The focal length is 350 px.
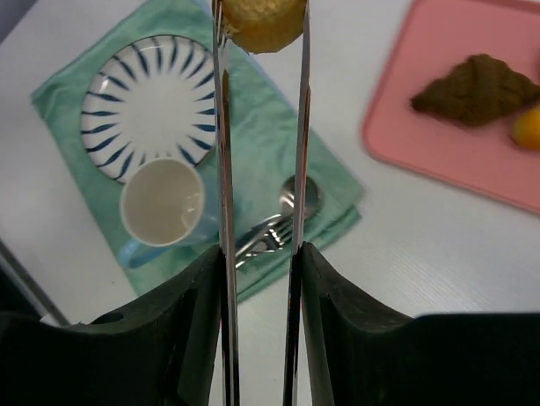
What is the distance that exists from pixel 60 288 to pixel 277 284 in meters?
0.278

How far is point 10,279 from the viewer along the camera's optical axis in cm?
45.3

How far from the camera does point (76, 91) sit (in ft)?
1.522

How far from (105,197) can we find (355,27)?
37.3cm

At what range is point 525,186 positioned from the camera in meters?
0.344

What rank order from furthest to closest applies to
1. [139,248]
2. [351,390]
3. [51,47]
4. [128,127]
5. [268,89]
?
1. [51,47]
2. [128,127]
3. [268,89]
4. [139,248]
5. [351,390]

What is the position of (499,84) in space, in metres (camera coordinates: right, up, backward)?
(0.219, 0.113, -0.325)

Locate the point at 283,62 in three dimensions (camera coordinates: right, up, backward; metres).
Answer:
(0.017, 0.172, -0.425)

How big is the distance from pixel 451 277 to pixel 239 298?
8.72 inches

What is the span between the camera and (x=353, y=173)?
385 mm

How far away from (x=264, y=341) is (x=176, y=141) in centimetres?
25.6

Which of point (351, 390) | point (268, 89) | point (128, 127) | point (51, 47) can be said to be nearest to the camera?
point (351, 390)

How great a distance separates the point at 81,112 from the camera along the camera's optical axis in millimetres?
455

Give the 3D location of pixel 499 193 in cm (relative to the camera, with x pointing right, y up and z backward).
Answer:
(23.5, 1.0, -34.8)

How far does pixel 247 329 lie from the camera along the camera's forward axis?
0.379m

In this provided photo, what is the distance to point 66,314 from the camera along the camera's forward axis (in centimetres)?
42.8

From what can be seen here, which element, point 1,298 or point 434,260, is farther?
point 1,298

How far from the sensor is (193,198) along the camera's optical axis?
35.3 cm

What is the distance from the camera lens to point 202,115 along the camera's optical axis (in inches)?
16.78

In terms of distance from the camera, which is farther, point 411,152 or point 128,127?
point 128,127

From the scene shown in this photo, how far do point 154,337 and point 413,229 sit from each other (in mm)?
346

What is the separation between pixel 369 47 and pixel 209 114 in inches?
8.13

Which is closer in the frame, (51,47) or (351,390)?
(351,390)
